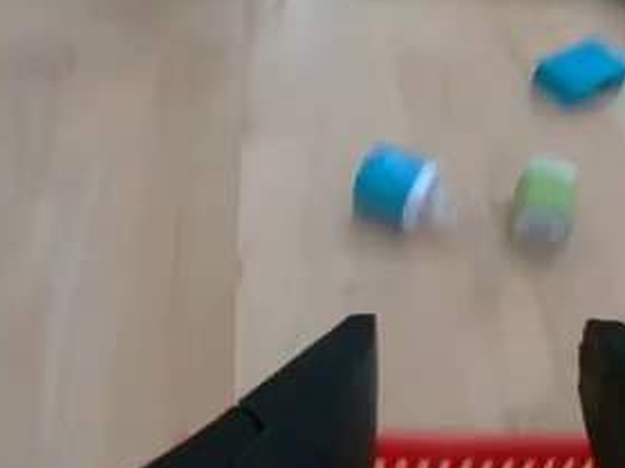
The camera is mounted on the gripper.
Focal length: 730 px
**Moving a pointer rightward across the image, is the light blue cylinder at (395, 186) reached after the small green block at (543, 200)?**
no

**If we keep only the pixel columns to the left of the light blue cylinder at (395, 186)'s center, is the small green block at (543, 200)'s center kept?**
no

